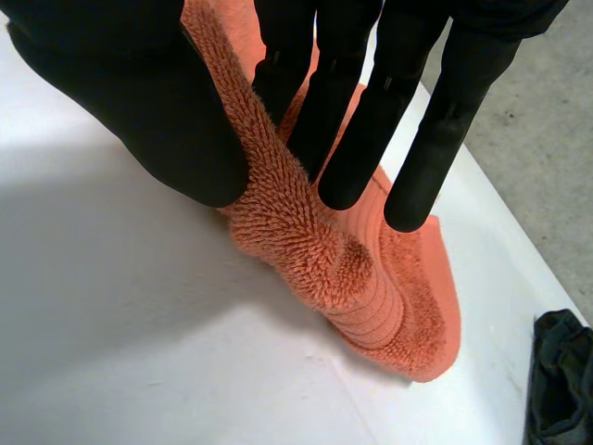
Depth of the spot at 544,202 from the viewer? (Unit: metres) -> 0.55 metres from the camera.
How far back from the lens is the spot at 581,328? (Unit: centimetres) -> Around 31 centimetres.
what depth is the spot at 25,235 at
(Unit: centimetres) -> 10 centimetres or so.
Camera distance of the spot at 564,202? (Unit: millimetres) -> About 540 millimetres.
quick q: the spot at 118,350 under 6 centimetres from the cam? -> No
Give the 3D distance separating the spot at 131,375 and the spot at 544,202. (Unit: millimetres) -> Approximately 629 millimetres.
